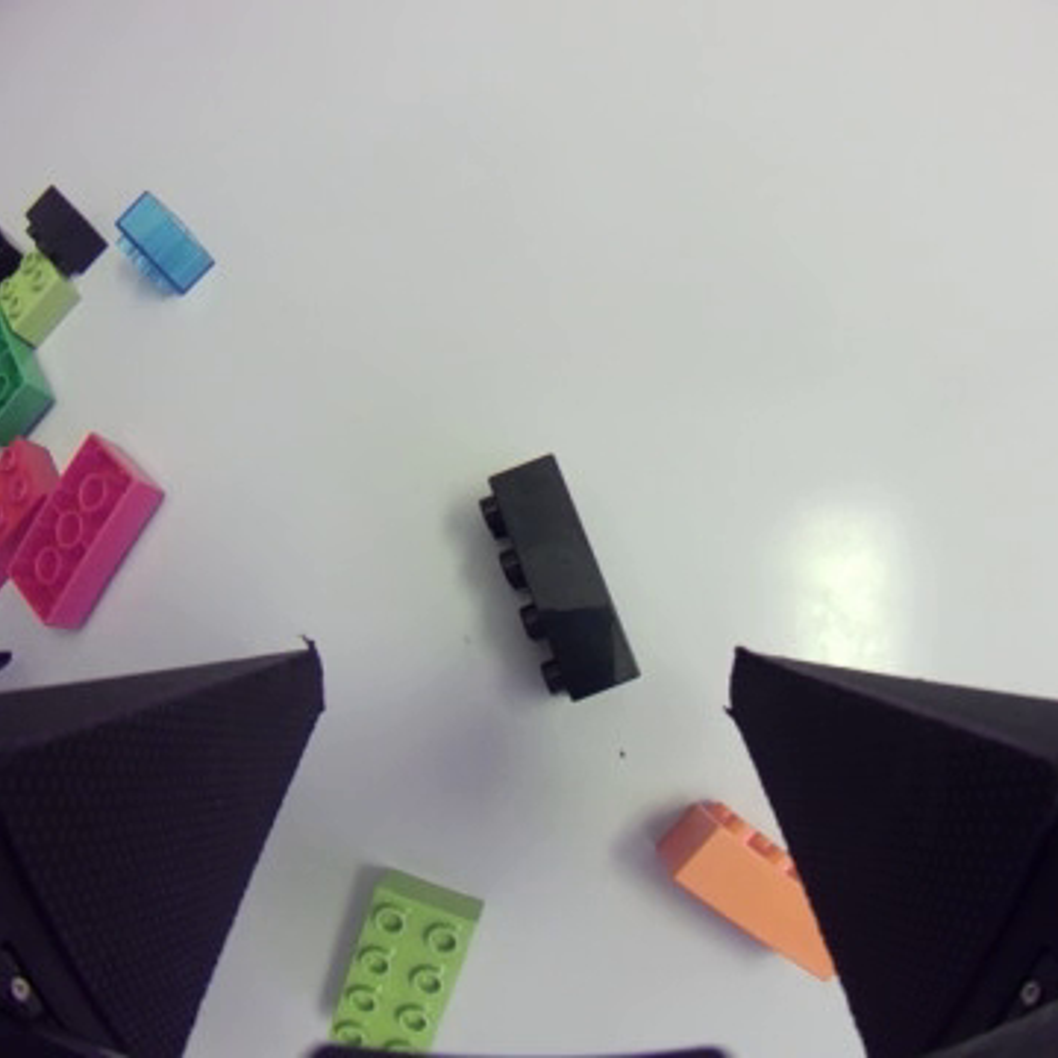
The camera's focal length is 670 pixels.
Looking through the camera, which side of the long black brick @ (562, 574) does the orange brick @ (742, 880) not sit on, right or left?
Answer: left
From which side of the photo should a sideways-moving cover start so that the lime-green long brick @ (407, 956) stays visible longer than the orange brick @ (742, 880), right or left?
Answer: right
